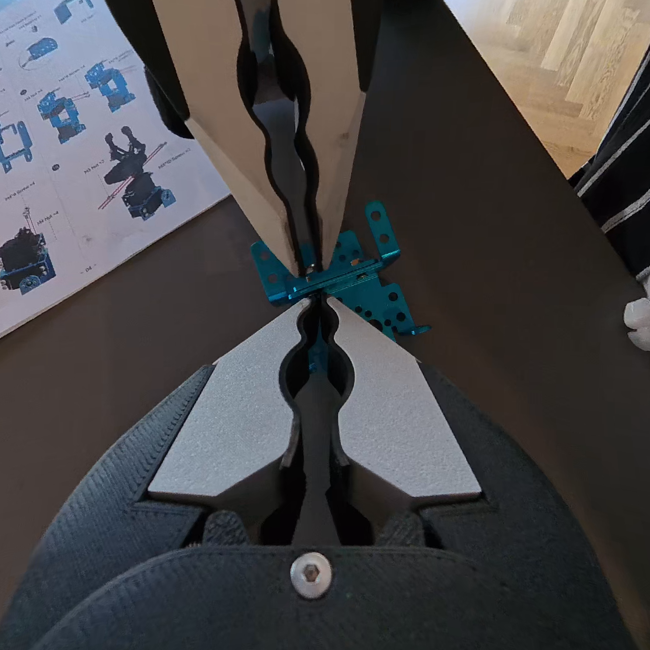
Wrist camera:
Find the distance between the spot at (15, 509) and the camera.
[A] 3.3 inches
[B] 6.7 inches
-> [B]
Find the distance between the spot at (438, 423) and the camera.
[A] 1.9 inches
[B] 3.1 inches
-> [B]
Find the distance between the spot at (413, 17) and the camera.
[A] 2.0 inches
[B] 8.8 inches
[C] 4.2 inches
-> [B]
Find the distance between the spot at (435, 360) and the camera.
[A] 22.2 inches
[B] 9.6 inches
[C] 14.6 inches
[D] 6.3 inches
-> [D]
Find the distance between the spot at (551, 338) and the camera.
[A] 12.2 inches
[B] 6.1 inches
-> [B]
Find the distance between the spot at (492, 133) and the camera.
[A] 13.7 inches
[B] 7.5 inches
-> [B]
